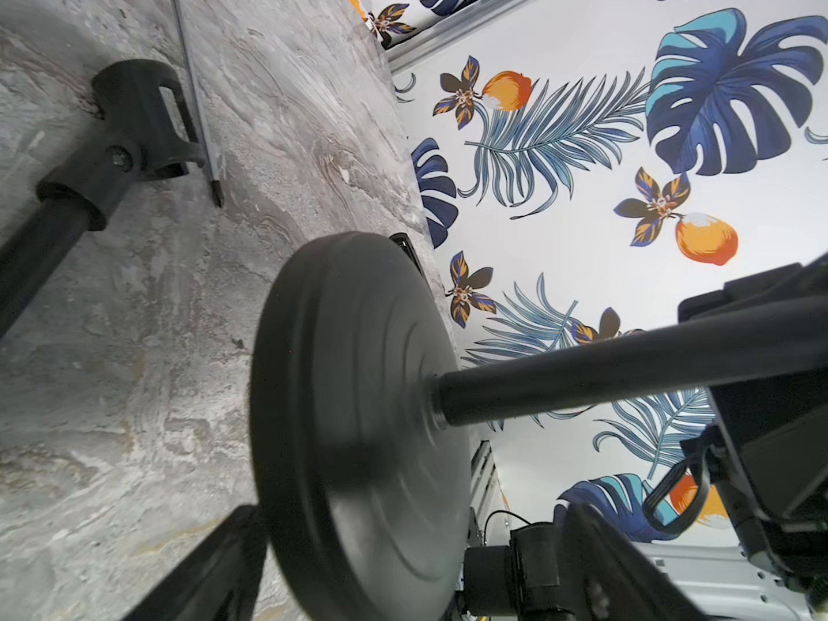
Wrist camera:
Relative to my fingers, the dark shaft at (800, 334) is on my right.
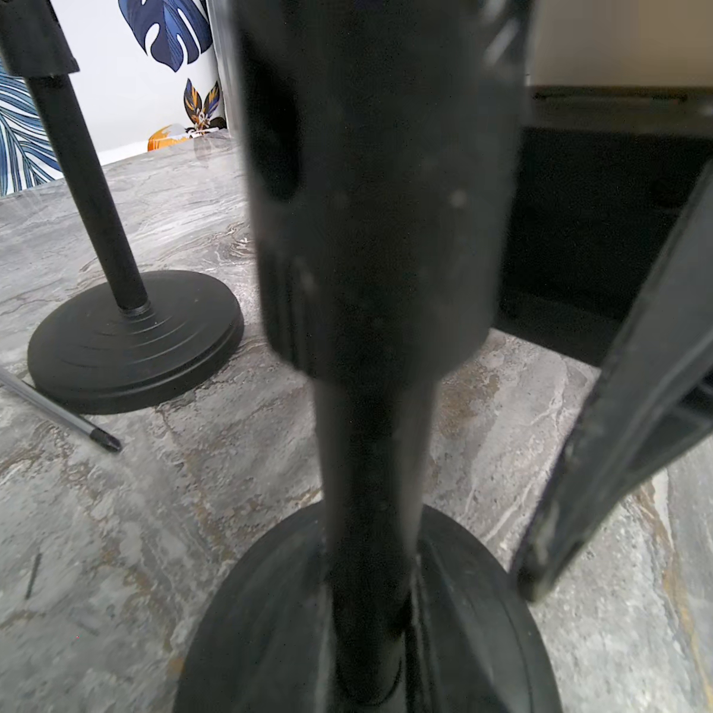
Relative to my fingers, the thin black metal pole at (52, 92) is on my left.
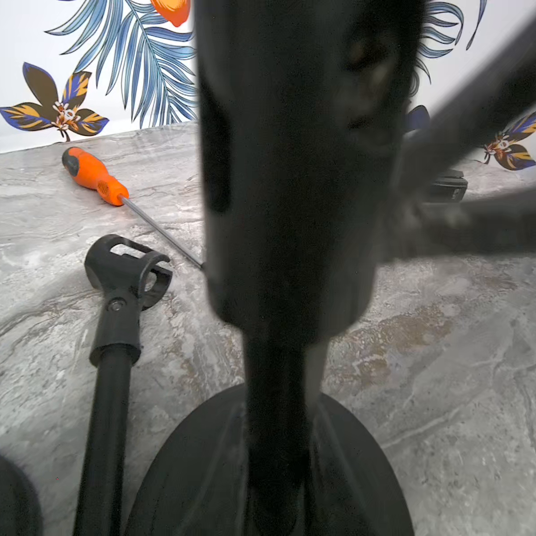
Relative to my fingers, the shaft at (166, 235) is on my left.
